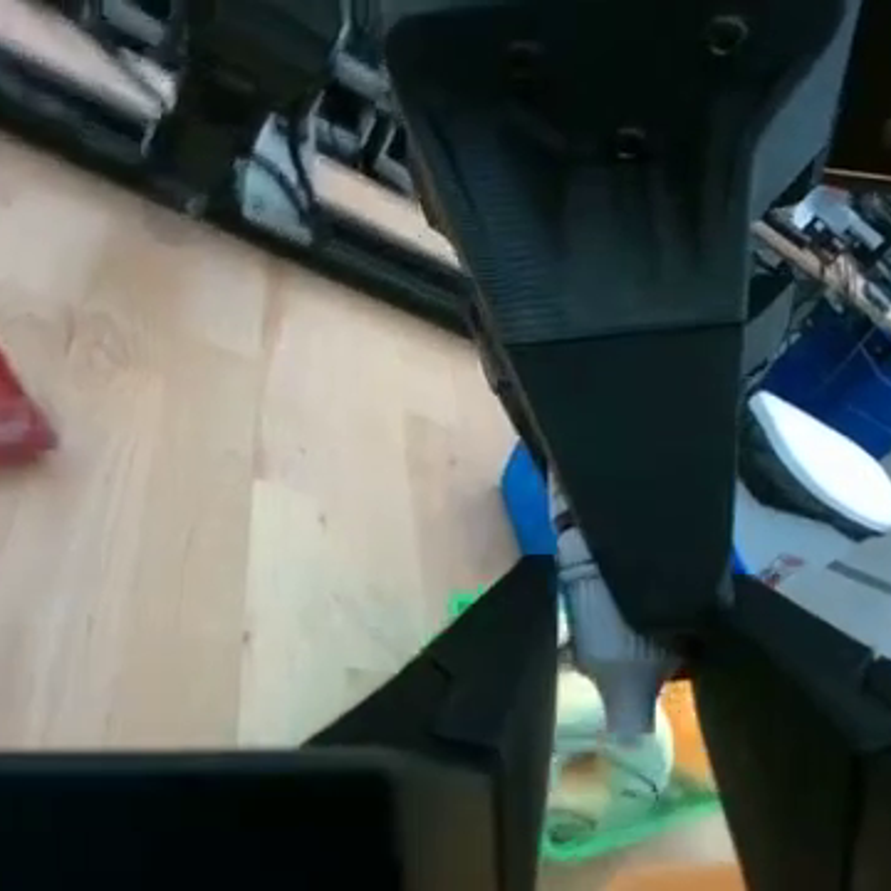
tool tip to the cylinder @ (607, 671)	12 mm
